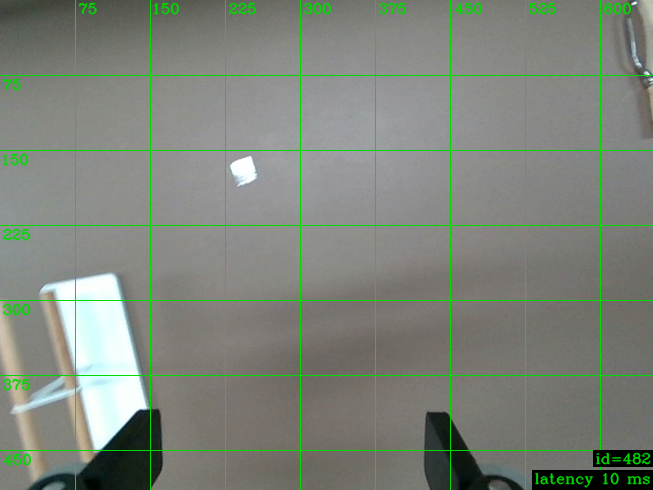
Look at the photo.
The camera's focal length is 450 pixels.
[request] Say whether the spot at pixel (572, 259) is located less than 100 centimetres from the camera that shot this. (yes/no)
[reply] Yes.
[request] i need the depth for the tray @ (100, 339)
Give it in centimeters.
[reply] ~59.8 centimetres.
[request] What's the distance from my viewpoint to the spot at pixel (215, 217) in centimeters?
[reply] ~58.2 centimetres.
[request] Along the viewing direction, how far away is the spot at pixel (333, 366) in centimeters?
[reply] ~59.3 centimetres.
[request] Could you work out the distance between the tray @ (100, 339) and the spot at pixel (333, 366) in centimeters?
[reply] ~31.7 centimetres.
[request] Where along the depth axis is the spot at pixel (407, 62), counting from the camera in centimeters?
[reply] ~55.5 centimetres.
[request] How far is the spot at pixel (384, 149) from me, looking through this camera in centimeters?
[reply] ~56.6 centimetres.
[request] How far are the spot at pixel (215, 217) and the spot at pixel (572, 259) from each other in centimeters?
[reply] ~46.2 centimetres.
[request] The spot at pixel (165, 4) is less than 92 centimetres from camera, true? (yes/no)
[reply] Yes.
